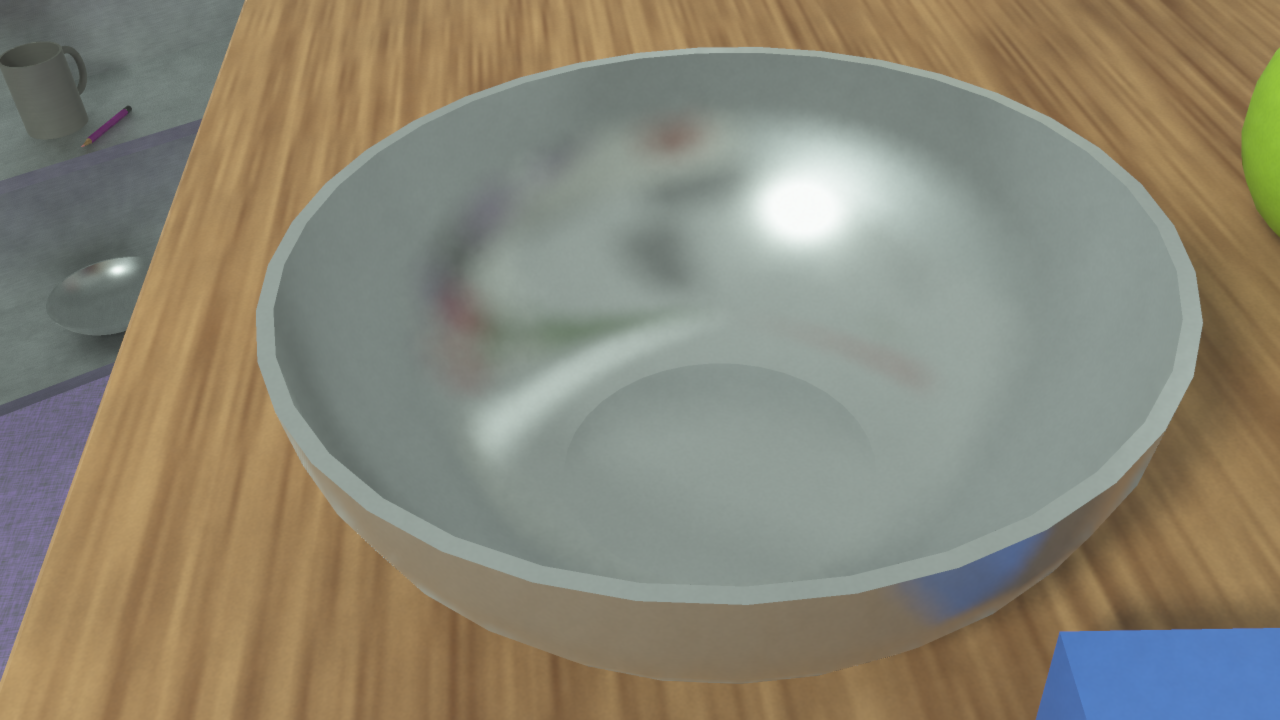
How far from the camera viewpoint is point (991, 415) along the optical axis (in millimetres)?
245

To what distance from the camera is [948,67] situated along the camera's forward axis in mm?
393

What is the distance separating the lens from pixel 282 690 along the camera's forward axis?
0.218m

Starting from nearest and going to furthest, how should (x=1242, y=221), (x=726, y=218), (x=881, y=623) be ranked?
(x=881, y=623), (x=726, y=218), (x=1242, y=221)

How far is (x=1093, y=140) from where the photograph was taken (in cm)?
35.3

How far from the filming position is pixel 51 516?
1.528m

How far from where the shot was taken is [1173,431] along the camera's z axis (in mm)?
258

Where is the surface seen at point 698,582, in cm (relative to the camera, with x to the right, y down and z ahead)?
(1.1, 4.2, 22.7)

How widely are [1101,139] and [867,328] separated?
0.420ft

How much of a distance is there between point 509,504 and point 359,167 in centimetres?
7.5

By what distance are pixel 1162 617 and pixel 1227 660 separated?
0.157 ft

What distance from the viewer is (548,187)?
0.282 meters

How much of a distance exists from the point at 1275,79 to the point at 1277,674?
16.3 cm

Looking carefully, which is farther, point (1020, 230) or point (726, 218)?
point (726, 218)

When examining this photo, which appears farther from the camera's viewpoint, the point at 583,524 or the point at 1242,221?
the point at 1242,221

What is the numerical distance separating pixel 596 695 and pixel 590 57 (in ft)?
0.843

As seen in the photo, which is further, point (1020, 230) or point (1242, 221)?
point (1242, 221)

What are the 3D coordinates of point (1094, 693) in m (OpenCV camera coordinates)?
(0.065, 0.047, 0.171)

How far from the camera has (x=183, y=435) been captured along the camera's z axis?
0.896 ft

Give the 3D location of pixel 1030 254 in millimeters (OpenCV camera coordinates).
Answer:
(82, -22, 252)

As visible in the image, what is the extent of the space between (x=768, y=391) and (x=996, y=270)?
5.5cm

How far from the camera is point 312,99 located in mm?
399

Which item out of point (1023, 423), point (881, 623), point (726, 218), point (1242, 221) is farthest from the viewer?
point (1242, 221)
